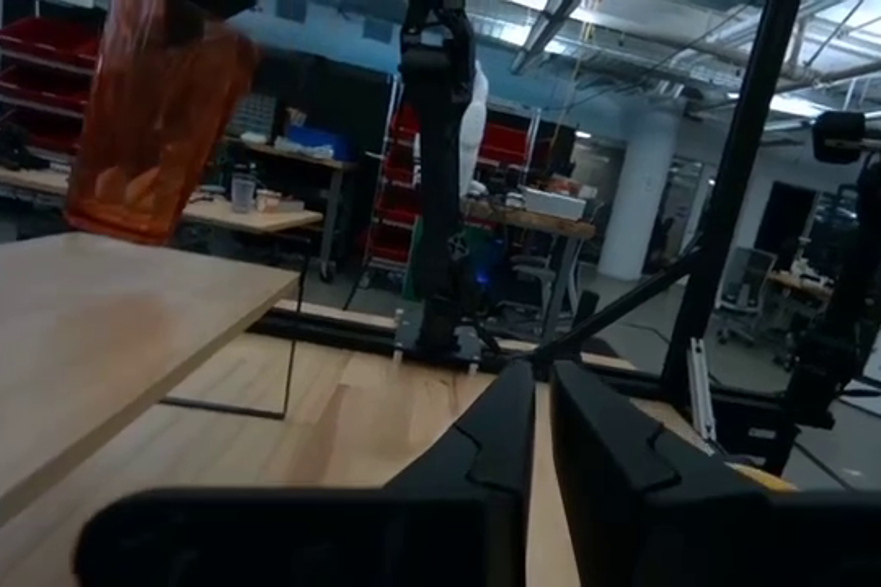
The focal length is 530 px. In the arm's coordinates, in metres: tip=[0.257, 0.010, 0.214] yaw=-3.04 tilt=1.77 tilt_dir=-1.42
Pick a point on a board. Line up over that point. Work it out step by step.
Board: pixel (93, 359)
Spot straight below the gripper: below the image
Gap right in the image ≈ -0.195 m
Gap up in the image ≈ 0.136 m
Image right, in the arm's axes = (cos(yaw), sin(yaw)) = (cos(-3.04), sin(-3.04)) = (-0.995, -0.101)
Image up, in the arm's axes = (-sin(yaw), cos(yaw)) = (0.101, -0.995)
Move = gap right * image right + gap up * image up = -0.195 * (-0.995, -0.101) + 0.136 * (0.101, -0.995) = (0.208, -0.116) m
Goal = tip + move = (0.257, 0.010) + (0.208, -0.116) = (0.465, -0.106) m
Length of the move = sqrt(0.208^2 + (-0.116)^2) = 0.238 m
Already lined up (within 0.02 m)? 0.238 >= 0.02, so no
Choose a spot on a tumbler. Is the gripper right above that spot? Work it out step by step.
Tumbler: pixel (149, 123)
Spot straight below the gripper: below the image
Gap right in the image ≈ -0.273 m
Gap up in the image ≈ 0.270 m
Image right, in the arm's axes = (cos(yaw), sin(yaw)) = (cos(-3.04), sin(-3.04)) = (-0.995, -0.101)
Image up, in the arm's axes = (-sin(yaw), cos(yaw)) = (0.101, -0.995)
Move = gap right * image right + gap up * image up = -0.273 * (-0.995, -0.101) + 0.270 * (0.101, -0.995) = (0.299, -0.241) m
Goal = tip + move = (0.257, 0.010) + (0.299, -0.241) = (0.556, -0.231) m
Length of the move = sqrt(0.299^2 + (-0.241)^2) = 0.384 m
Lined up (within 0.02 m)? 0.384 >= 0.02, so no
